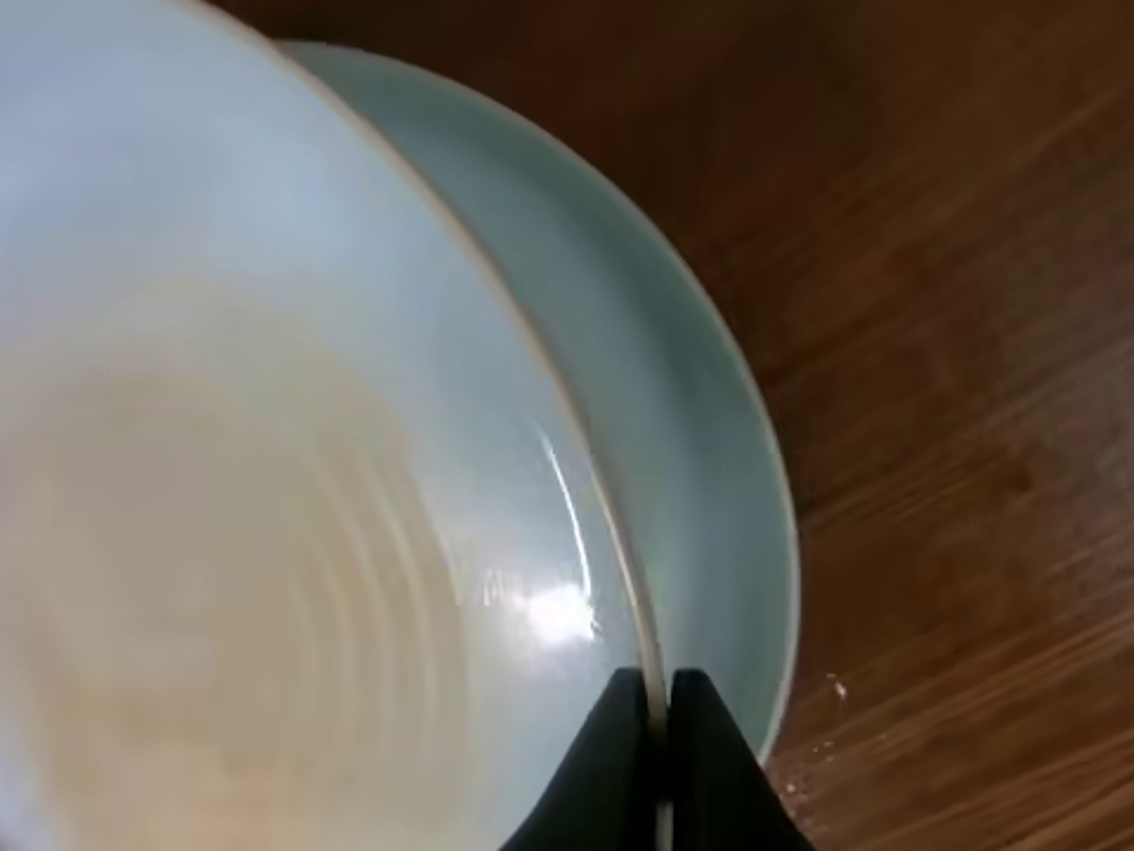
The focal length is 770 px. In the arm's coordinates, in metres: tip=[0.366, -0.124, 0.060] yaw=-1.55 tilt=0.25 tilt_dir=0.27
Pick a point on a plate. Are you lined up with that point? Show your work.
Plate: pixel (726, 469)
Where the gripper would land: (679, 542)
Offset right in the image ≈ 0.009 m
Offset up in the image ≈ 0.015 m
Image right, in the arm's axes = (cos(yaw), sin(yaw)) = (cos(-1.55), sin(-1.55)) = (0.021, -1.000)
Image up, in the arm's axes = (-sin(yaw), cos(yaw)) = (1.000, 0.021)
Move = offset right × image right + offset up × image up = 0.009 × (0.021, -1.000) + 0.015 × (1.000, 0.021) = (0.015, -0.009) m
New position = tip + move = (0.366, -0.124) + (0.015, -0.009) = (0.381, -0.133) m
Distance to move = √(0.015² + (-0.009)²) = 0.017 m
Lined up (within 0.02 m)? 0.017 < 0.02, so yes
